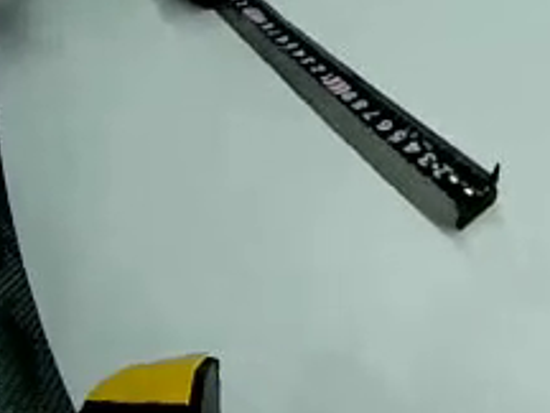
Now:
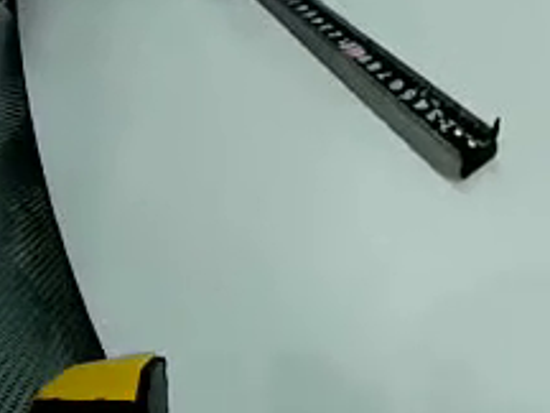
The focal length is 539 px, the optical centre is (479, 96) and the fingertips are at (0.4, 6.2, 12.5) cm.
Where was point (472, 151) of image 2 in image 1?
[469, 199]
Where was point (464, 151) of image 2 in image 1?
[460, 200]
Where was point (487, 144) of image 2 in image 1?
[485, 191]
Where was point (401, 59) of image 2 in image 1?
[388, 97]
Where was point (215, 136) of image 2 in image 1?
[189, 183]
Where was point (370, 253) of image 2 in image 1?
[358, 315]
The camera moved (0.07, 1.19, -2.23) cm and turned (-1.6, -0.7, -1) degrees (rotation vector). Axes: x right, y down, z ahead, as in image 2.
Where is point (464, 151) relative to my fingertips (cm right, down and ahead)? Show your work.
In image 1: (460, 200)
Lens distortion: small
Corrected for the turn = (460, 200) rotated by (1.6, 0.7, 1) degrees = (465, 184)
Shift in y = 184 - 151 = 33 px
Pixels from centre = 184 - 96 = 88 px
Depth = (focal length × move down - pixels from centre × move ahead) / shift = (539 × 1.19 - 88 × (-2.23)) / 33 = (641.41 - (-196.24)) / 33 = 837.65 / 33 = 25.4 cm
Right of the camera = (x - centre x) × depth / focal length = (464 - 479) × 25.4 / 539 = -0.7 cm
Down from the camera = (y - centre y) × depth / focal length = (151 - 96) × 25.4 / 539 = 2.6 cm
Offset = (right, down, depth) - fingertips = (-0.7, 2.6, 25.4) - (0.4, 6.2, 12.5) = (-1.1, -3.6, 12.9) cm
Between the fingers? no
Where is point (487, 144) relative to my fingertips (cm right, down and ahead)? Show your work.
In image 1: (485, 191)
Lens distortion: small
Corrected for the turn = (485, 191) rotated by (1.6, 0.7, 1) degrees = (490, 176)
Shift in y = 176 - 144 = 32 px
Pixels from centre = 176 - 96 = 80 px
Depth = (focal length × move down - pixels from centre × move ahead) / shift = (539 × 1.19 - 80 × (-2.23)) / 32 = (641.41 - (-178.4)) / 32 = 819.81 / 32 = 25.6 cm
Right of the camera = (x - centre x) × depth / focal length = (487 - 479) × 25.6 / 539 = 0.4 cm
Down from the camera = (y - centre y) × depth / focal length = (144 - 96) × 25.6 / 539 = 2.3 cm
Offset = (right, down, depth) - fingertips = (0.4, 2.3, 25.6) - (0.4, 6.2, 12.5) = (0.0, -3.9, 13.1) cm
Between the fingers? no
